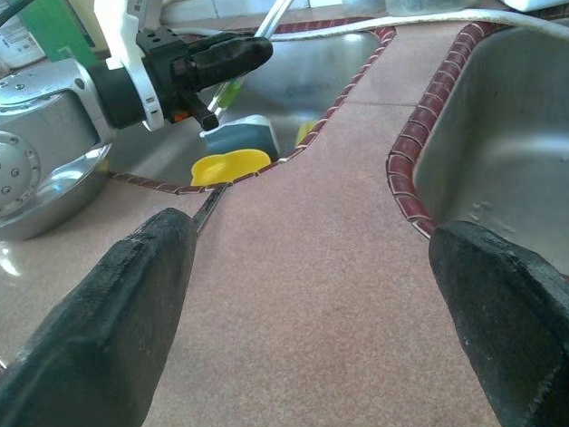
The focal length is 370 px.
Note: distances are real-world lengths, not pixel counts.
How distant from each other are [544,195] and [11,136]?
18.11 inches

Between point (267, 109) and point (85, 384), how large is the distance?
578mm

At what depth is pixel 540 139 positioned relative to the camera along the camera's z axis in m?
0.404

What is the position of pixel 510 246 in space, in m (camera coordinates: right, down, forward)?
(0.048, 0.007, 0.077)

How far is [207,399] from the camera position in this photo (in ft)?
0.506

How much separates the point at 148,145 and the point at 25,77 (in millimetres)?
377

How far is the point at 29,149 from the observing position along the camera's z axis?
8.65 inches

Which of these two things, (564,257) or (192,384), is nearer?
(192,384)

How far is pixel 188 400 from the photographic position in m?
0.156

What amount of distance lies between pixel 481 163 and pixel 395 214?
0.275 metres

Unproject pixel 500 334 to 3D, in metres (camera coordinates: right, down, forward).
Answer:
(0.042, 0.024, 0.071)

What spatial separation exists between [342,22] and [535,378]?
47.6 centimetres

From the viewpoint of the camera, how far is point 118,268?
67 millimetres

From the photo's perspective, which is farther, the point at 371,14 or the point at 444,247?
the point at 371,14

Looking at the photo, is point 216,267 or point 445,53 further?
point 445,53

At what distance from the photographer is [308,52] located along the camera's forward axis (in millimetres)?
492

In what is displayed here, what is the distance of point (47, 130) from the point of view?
0.224m

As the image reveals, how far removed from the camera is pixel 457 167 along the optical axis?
1.214 ft

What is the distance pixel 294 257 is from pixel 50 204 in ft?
0.621

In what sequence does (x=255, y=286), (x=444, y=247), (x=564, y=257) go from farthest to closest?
(x=564, y=257)
(x=255, y=286)
(x=444, y=247)

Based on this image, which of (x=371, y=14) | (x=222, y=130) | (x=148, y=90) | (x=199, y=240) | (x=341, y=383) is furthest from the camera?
(x=222, y=130)

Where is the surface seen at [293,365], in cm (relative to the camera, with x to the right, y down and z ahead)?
(0.4, 6.5, 15.5)

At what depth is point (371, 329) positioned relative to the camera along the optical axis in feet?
0.515
